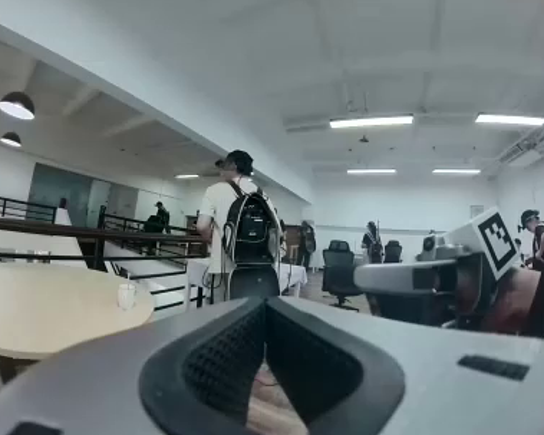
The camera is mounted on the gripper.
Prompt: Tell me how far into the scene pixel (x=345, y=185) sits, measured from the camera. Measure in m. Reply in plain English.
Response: Around 6.37 m.

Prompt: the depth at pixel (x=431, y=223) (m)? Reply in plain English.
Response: Approximately 5.48 m.

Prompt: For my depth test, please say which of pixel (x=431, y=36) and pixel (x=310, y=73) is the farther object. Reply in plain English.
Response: Pixel (x=310, y=73), I'd say.

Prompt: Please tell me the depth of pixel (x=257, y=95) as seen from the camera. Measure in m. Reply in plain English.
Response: It's 3.38 m away.

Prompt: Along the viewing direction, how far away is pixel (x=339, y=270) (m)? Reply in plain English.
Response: 3.18 m, roughly.

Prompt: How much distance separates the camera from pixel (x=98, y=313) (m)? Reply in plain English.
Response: I'd estimate 0.72 m.

